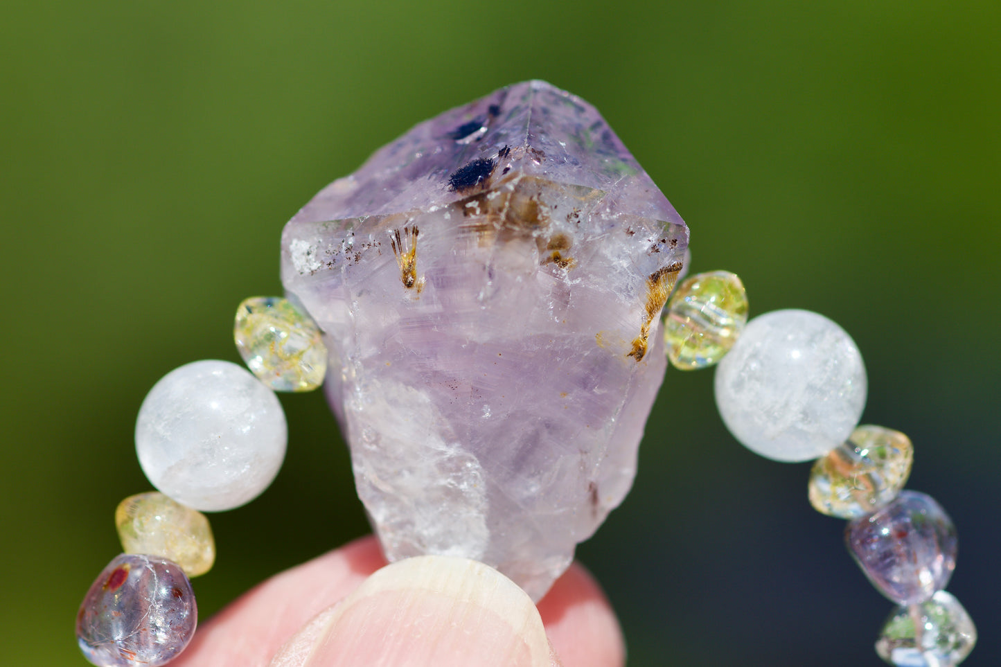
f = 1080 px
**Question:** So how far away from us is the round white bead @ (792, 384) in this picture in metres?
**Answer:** ~0.056 meters

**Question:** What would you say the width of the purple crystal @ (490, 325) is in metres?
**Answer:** ~0.023 meters

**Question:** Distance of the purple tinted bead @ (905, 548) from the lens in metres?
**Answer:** ~0.058 meters

